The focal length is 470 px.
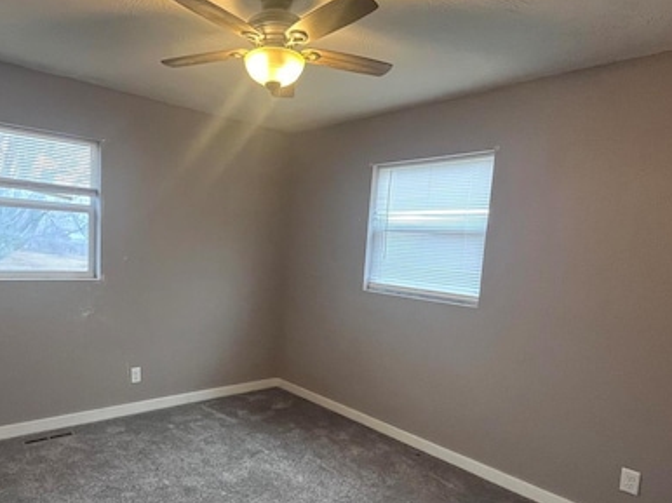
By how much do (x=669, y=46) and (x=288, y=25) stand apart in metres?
1.80

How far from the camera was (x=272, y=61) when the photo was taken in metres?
2.01

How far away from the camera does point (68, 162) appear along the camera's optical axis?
3084 millimetres

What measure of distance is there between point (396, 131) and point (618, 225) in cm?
160

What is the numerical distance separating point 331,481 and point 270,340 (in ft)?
6.14

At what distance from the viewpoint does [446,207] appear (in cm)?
346

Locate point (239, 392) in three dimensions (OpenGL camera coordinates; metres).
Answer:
(-0.90, -1.30, -4.16)

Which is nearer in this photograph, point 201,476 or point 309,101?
point 201,476

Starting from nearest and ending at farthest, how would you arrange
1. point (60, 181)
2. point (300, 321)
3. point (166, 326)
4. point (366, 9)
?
point (366, 9), point (60, 181), point (166, 326), point (300, 321)

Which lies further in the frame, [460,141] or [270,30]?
[460,141]

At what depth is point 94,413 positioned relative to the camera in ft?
10.5

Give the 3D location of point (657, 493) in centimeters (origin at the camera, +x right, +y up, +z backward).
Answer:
(154, -120, -250)

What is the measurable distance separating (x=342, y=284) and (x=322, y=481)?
65.3 inches

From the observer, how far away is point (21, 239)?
113 inches

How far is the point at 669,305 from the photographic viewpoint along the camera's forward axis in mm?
2528

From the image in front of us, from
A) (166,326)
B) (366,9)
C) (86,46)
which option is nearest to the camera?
(366,9)

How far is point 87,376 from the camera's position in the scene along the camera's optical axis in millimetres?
3169

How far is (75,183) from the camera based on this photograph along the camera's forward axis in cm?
312

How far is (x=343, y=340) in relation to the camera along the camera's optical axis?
3.96m

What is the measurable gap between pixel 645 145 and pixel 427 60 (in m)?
1.14

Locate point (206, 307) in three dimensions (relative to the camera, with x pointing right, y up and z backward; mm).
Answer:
(-1130, -485, -3907)

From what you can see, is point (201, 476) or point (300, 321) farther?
point (300, 321)

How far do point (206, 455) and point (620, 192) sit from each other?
9.13 ft
